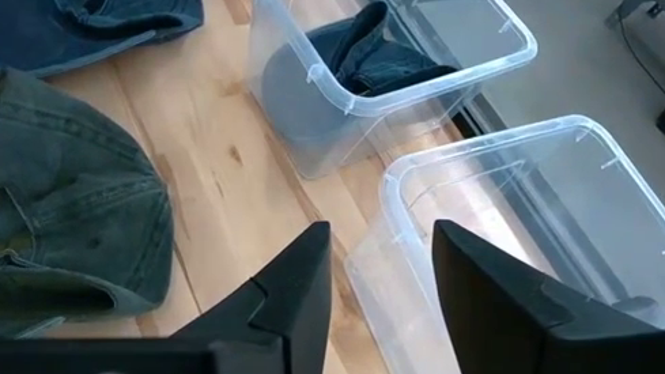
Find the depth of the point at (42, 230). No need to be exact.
Estimated at 34 cm.
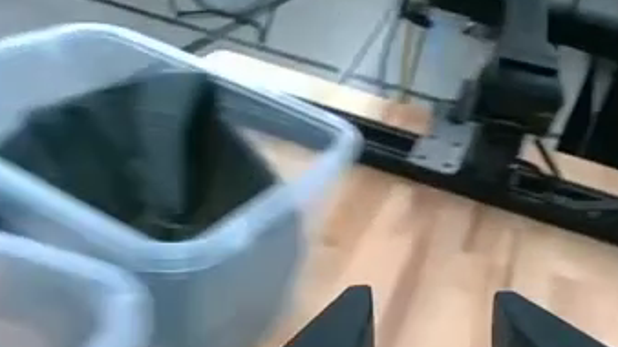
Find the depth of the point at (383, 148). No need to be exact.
Estimated at 69 cm.
